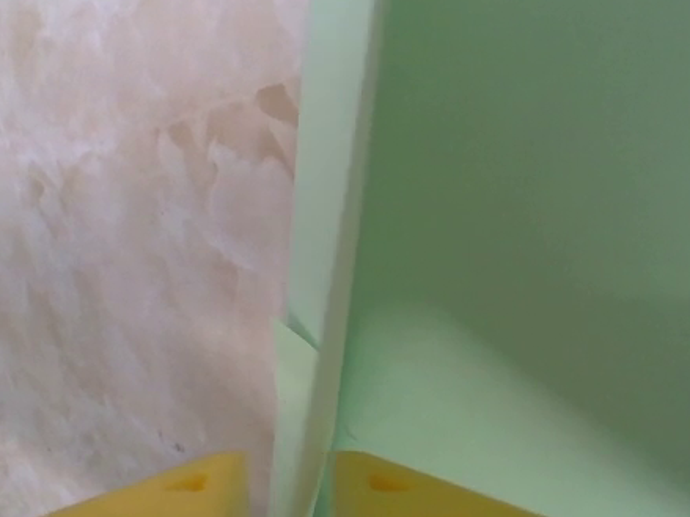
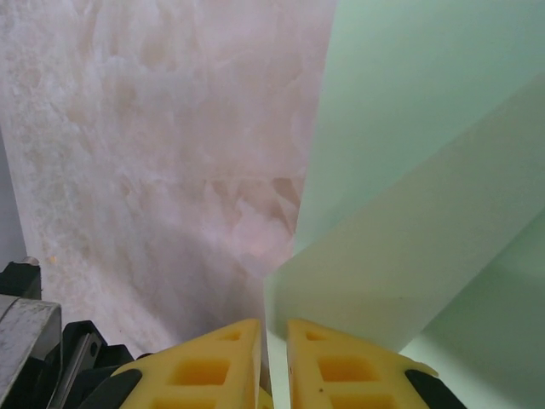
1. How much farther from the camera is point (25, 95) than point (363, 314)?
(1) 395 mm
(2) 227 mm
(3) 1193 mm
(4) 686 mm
2
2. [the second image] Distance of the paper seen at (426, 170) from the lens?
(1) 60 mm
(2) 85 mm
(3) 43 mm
2
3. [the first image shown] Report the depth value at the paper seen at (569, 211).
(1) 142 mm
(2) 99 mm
2
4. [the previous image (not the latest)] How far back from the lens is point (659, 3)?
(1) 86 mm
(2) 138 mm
1
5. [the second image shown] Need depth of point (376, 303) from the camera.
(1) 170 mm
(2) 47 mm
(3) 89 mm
3
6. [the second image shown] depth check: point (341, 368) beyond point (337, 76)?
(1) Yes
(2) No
2
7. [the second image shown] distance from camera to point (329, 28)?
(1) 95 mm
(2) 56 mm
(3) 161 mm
1
